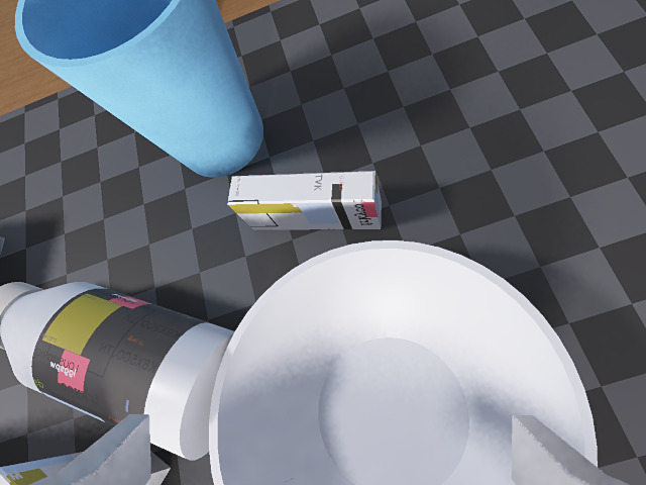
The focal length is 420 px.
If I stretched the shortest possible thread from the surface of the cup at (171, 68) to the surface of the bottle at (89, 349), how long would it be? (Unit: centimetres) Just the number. 7
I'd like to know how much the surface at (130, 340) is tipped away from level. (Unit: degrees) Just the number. 24
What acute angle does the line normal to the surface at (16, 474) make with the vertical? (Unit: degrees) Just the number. 90
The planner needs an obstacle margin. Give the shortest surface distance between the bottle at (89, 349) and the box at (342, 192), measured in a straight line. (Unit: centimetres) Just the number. 5
